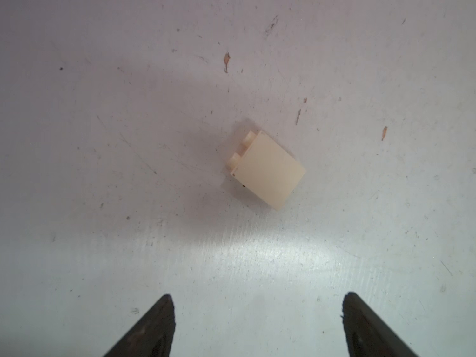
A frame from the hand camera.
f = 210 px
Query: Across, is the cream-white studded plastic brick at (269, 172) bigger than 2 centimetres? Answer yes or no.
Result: Yes.
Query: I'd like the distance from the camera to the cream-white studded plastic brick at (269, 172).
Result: 13 centimetres.
